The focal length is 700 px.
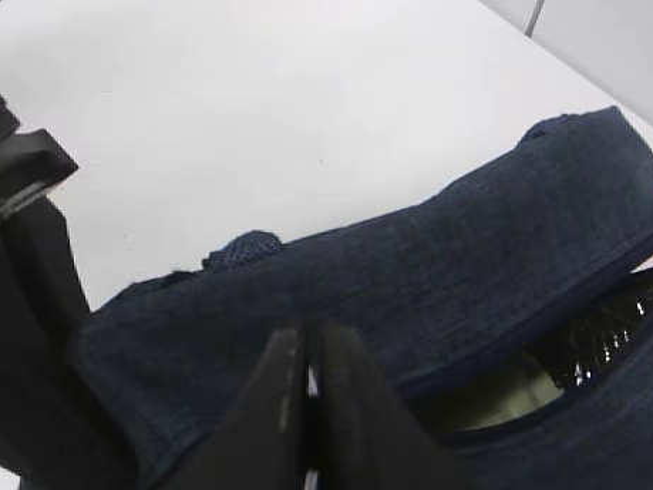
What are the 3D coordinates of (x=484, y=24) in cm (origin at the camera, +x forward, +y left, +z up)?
(58.4, -13.2, 18.5)

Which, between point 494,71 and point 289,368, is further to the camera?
point 494,71

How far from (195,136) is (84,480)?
1.106ft

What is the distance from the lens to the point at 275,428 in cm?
8.5

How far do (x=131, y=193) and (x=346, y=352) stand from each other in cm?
36.8

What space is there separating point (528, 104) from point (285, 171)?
0.197 meters

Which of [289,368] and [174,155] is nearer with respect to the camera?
[289,368]

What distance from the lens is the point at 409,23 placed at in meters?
0.579

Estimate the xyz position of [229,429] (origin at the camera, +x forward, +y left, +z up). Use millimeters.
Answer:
(85, 12, -22)

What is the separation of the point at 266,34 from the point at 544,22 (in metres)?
0.222

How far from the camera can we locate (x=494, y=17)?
1.944 feet

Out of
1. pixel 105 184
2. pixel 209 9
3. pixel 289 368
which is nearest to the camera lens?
pixel 289 368

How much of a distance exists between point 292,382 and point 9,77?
1.605 ft

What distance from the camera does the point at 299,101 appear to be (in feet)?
1.677

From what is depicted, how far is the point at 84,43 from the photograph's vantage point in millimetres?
537

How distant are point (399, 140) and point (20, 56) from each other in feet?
0.953

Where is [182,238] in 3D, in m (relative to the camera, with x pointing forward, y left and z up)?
(0.427, 0.088, 0.004)

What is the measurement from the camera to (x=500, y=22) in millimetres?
589

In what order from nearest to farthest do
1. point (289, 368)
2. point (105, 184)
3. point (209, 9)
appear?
1. point (289, 368)
2. point (105, 184)
3. point (209, 9)

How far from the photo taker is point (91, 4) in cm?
56.7

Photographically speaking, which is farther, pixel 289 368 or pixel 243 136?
pixel 243 136

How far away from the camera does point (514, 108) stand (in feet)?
1.712

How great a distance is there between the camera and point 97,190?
446 millimetres
